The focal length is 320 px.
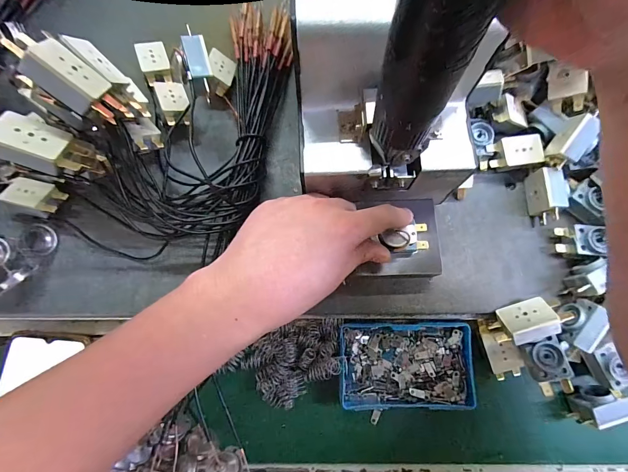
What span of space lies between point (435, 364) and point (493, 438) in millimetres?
83

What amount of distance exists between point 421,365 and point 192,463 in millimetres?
203

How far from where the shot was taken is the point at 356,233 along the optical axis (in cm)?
20.9

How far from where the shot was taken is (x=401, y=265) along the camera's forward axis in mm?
270

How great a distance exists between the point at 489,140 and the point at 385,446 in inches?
11.89

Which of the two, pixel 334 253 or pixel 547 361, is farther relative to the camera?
pixel 547 361

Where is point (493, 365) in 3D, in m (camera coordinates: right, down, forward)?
(0.160, 0.115, 0.282)

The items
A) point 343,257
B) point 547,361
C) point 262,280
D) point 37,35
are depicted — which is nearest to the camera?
point 262,280

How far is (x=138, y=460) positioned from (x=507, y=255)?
0.36m

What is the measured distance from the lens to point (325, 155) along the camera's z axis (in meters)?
0.23

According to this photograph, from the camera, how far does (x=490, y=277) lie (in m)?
0.29

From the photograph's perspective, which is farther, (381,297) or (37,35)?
(37,35)

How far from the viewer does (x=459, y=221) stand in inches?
11.87

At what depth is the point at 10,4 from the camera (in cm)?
34.8

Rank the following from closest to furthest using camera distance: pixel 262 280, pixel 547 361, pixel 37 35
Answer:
pixel 262 280
pixel 547 361
pixel 37 35

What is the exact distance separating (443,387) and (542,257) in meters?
0.15

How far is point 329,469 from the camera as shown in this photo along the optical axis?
0.28 meters

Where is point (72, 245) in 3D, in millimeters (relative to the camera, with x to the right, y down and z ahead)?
(-226, 9, 296)

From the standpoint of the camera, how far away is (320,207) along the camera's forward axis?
0.21 metres

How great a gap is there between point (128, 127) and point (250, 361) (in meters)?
0.24

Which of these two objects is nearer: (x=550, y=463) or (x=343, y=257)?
(x=343, y=257)

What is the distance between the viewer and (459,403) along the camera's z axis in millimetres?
274

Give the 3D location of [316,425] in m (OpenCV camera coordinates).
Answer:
(0.003, 0.171, 0.287)
